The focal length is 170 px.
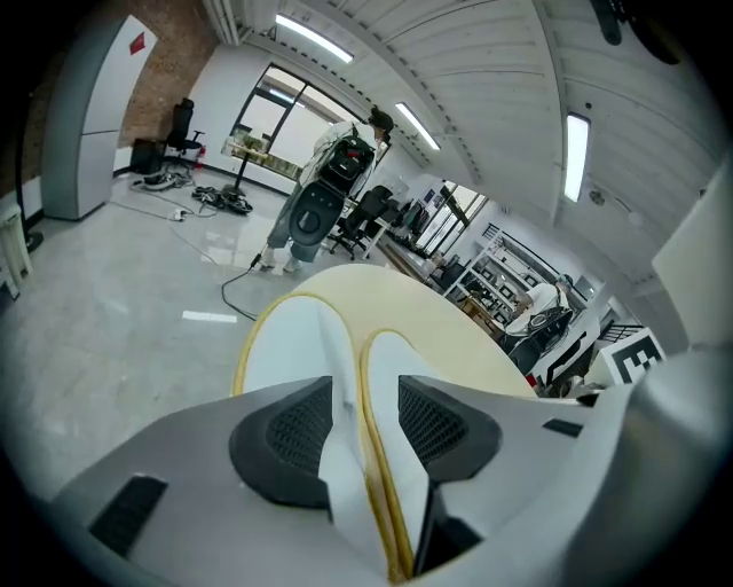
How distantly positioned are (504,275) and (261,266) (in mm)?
3555

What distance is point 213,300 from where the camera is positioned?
2.823ft

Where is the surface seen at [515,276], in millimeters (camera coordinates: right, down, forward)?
(2438, -249, 2358)

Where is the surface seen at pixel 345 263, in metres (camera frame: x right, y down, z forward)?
(-0.321, -0.400, 2.366)

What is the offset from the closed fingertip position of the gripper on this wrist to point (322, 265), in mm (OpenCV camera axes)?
(-544, -363, 1858)

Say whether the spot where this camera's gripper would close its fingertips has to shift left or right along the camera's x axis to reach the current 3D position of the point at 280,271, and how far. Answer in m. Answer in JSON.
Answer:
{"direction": "left", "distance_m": 0.807}

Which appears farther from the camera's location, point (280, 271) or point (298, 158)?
point (298, 158)

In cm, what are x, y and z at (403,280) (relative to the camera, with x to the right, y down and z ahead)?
(12.3, -4.1, 59.5)

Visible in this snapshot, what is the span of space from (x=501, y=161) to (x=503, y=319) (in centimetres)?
271.5

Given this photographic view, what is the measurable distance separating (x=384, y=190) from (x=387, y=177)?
2.586 meters

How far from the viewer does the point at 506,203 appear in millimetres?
2961

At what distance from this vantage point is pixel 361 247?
10.453 ft

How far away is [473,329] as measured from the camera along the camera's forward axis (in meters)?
0.647

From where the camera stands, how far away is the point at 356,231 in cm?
230.4

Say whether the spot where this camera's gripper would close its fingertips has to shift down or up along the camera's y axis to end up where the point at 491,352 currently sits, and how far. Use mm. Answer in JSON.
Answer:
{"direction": "down", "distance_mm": 185}

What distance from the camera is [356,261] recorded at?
2648 mm

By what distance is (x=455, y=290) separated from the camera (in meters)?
3.304

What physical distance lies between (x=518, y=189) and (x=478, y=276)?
76.53 inches

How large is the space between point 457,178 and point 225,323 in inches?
203.94

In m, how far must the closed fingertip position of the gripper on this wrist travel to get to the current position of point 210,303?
1.208

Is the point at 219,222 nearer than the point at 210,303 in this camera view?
No

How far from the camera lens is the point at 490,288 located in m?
2.554

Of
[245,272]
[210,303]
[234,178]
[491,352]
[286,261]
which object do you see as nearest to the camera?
[491,352]

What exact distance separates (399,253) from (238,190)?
3737 mm

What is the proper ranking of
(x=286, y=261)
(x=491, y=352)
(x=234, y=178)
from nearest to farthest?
(x=491, y=352)
(x=286, y=261)
(x=234, y=178)

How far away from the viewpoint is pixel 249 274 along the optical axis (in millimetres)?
1201

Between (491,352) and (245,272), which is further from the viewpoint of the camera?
(245,272)
